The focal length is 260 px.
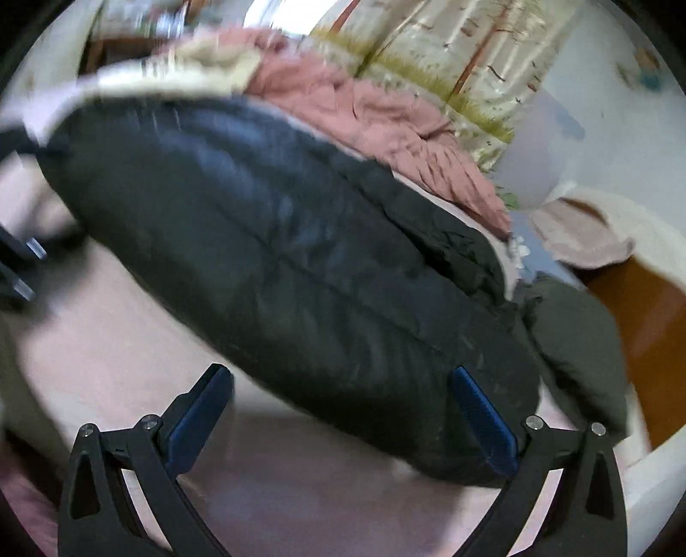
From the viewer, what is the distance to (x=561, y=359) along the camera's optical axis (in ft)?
0.756

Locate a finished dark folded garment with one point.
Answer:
[579,343]

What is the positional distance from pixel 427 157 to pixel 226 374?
0.704 meters

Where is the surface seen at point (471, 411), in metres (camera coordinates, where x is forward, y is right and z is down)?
(0.089, 0.053, 0.050)

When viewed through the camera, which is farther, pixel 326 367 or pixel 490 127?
pixel 490 127

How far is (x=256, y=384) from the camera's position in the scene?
4.70 inches

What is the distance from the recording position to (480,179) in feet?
1.992

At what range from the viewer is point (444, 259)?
21.4 centimetres

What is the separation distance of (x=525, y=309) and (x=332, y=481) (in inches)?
12.00

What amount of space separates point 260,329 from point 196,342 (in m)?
0.046

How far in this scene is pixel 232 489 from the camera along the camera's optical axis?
8.0 centimetres

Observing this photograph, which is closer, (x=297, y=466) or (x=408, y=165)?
(x=297, y=466)

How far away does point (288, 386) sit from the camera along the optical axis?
0.111m

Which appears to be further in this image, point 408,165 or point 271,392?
point 408,165

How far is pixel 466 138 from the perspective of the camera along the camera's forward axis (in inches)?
41.65

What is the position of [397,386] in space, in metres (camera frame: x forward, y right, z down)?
(0.112, 0.025, 0.044)

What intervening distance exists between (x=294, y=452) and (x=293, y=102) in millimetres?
819

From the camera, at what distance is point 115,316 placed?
10.3cm
